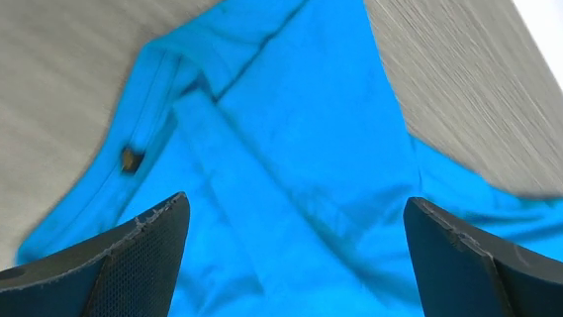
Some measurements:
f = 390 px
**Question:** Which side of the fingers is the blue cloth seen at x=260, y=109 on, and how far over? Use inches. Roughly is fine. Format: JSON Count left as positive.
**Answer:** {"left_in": 1}

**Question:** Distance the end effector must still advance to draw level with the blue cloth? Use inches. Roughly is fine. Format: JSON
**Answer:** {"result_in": 4}

